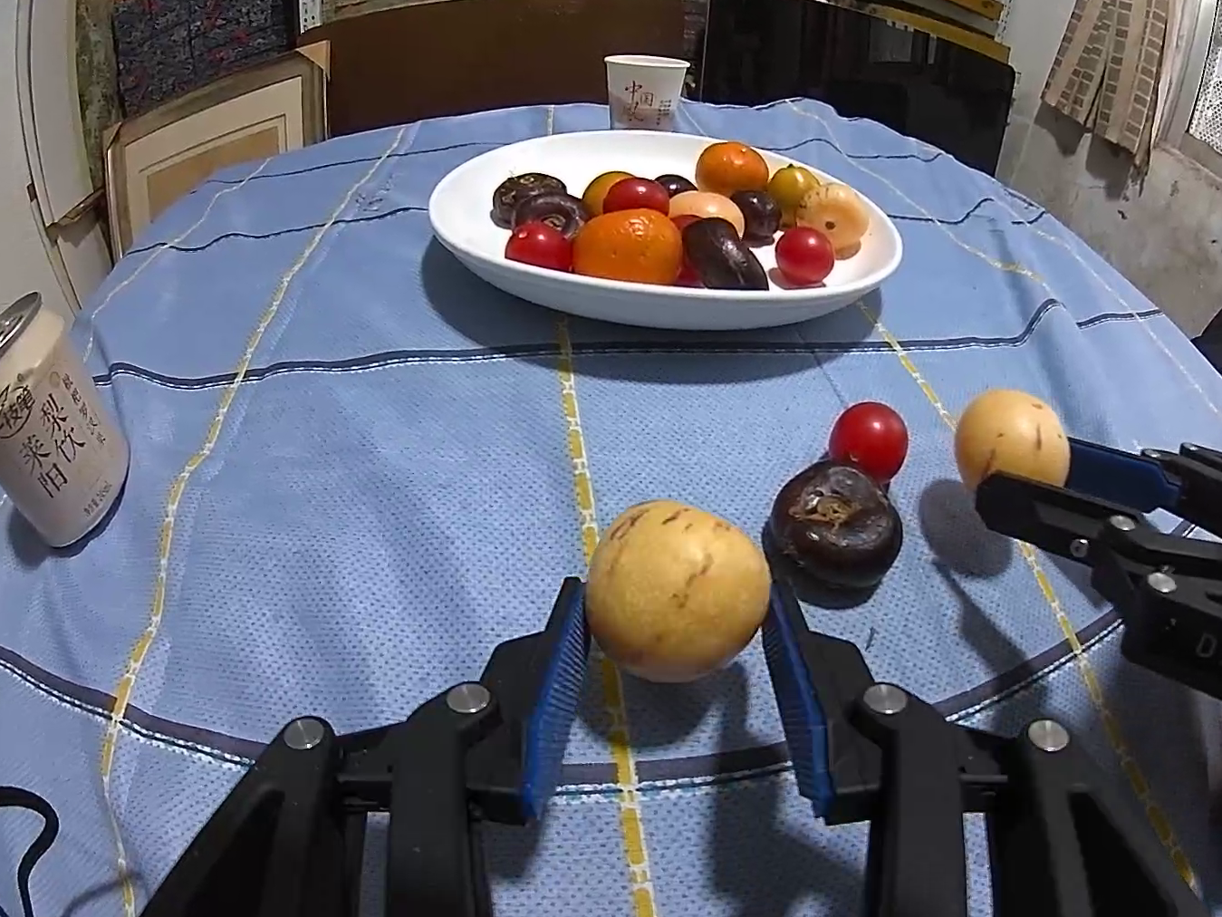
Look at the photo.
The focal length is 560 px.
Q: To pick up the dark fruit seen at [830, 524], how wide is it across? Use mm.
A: 40mm
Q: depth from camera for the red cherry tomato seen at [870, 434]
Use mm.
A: 174mm
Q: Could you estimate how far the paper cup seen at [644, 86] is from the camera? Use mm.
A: 383mm
